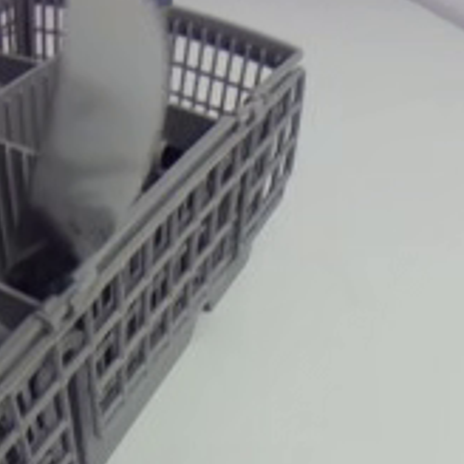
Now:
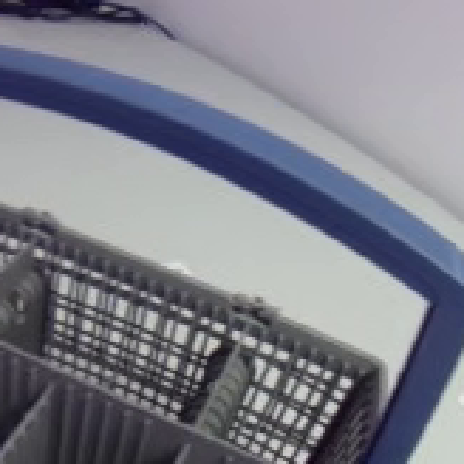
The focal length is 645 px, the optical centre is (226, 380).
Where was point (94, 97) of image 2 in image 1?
out of view
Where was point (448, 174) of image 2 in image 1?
out of view
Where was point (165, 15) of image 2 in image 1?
out of view
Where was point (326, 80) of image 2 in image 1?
out of view
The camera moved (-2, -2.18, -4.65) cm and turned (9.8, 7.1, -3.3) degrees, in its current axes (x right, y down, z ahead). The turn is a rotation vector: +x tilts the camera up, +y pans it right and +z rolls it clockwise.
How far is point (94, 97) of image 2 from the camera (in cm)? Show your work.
In image 1: out of view, so can't triangulate
Estimated depth ≈ 13.4 cm
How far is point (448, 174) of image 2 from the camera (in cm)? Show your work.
In image 1: out of view, so can't triangulate
Estimated depth ≈ 67.7 cm
